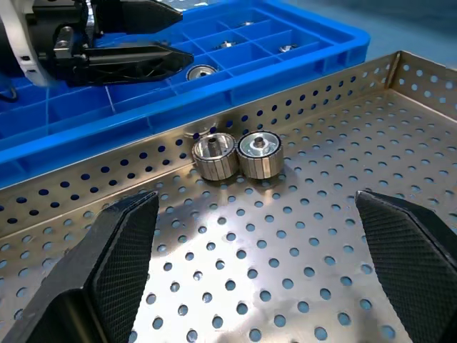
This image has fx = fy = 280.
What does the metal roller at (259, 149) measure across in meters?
0.033 m.

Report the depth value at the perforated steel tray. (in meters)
0.176 m.

